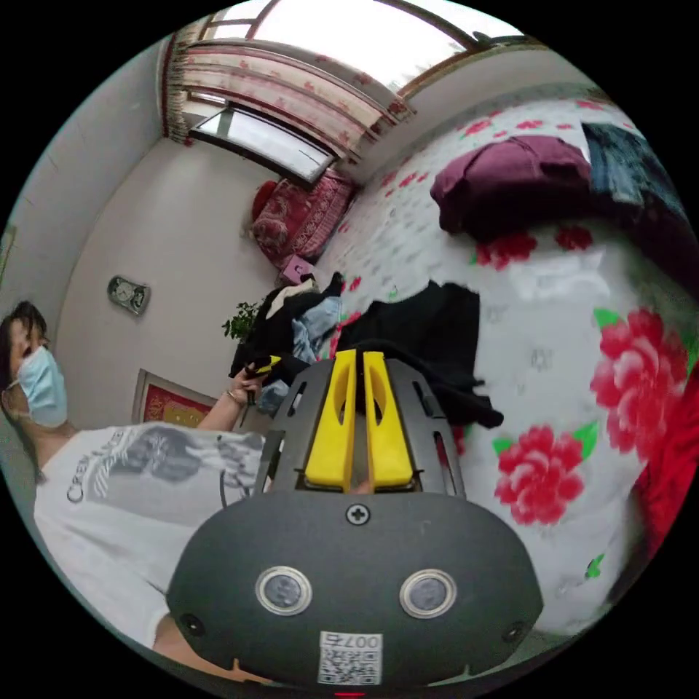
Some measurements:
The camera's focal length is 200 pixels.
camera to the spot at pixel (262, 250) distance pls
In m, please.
2.10 m
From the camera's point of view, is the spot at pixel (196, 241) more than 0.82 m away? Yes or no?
yes
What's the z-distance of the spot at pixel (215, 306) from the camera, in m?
2.05 m
